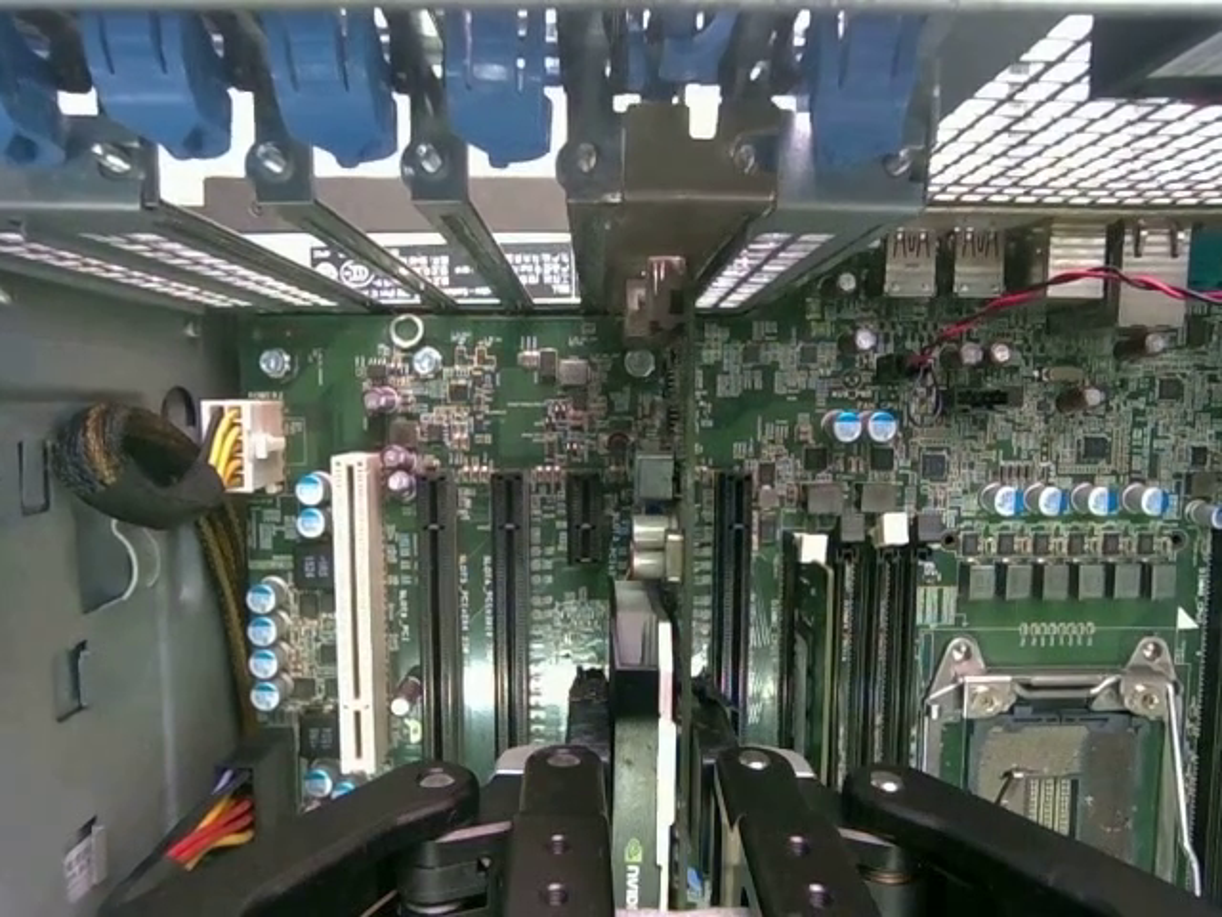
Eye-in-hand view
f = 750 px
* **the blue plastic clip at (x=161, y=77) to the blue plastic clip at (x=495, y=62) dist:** 3.8 cm
